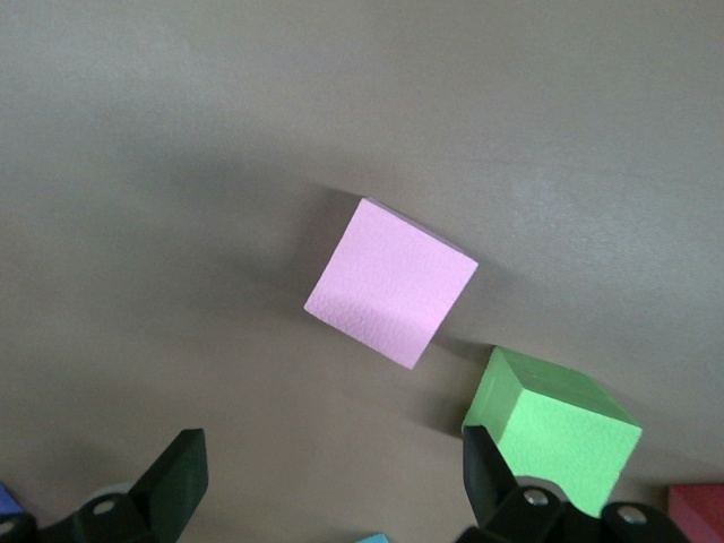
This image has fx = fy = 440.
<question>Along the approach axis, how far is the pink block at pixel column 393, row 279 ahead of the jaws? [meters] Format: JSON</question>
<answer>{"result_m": 0.043}</answer>
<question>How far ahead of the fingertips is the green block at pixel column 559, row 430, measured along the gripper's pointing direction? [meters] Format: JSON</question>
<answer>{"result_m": 0.044}</answer>
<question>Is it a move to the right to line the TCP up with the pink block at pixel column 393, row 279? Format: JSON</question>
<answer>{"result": true}</answer>
